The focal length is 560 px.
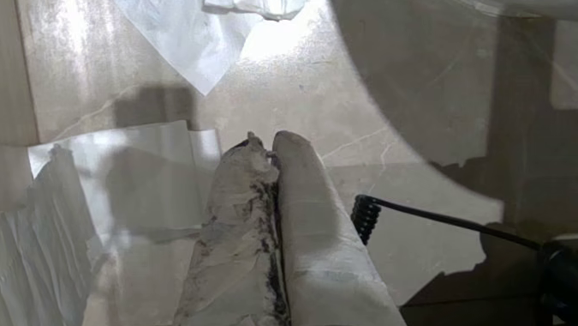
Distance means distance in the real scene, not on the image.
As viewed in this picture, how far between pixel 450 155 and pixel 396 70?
103 mm

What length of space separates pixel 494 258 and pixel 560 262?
0.477ft

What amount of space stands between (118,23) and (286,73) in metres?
0.17

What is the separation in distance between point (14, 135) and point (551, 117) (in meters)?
0.52

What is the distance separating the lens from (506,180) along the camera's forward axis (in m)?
0.60

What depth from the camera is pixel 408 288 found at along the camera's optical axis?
24.14 inches

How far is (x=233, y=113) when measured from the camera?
0.55m

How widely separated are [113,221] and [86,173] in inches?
2.26

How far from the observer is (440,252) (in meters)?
0.61

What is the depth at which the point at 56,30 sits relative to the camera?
20.39 inches

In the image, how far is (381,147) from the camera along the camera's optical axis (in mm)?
577

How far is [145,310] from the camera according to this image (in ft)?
1.93

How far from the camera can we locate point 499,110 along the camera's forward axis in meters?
0.58

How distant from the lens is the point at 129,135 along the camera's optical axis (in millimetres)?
546

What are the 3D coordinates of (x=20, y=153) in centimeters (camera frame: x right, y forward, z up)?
(-24.8, 48.9, 0.9)

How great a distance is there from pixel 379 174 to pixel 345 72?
0.11 meters

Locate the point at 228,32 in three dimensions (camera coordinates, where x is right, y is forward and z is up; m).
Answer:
(-0.059, 0.536, 0.125)

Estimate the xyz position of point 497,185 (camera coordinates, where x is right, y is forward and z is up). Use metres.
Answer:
(0.210, 0.598, -0.024)
